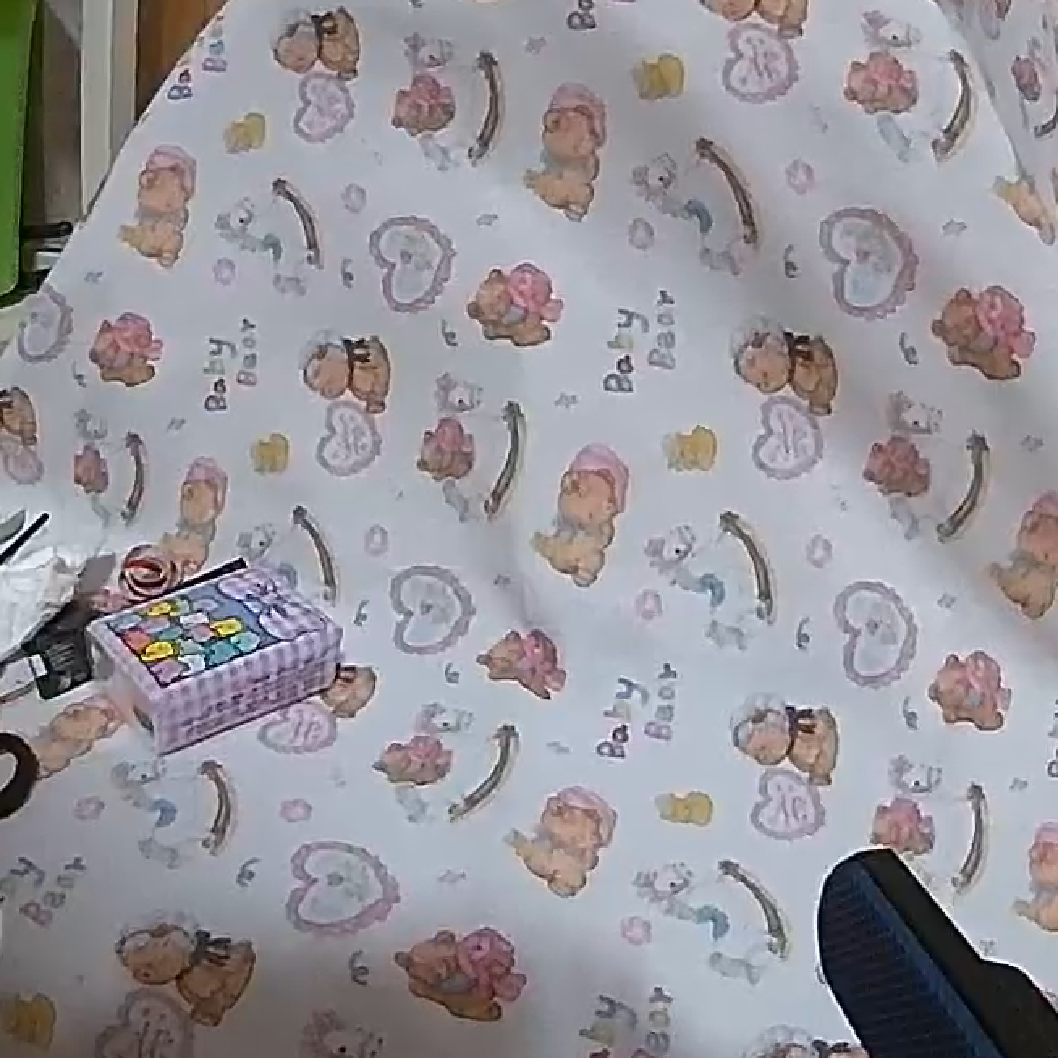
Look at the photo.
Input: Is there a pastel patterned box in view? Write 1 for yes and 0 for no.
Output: 1
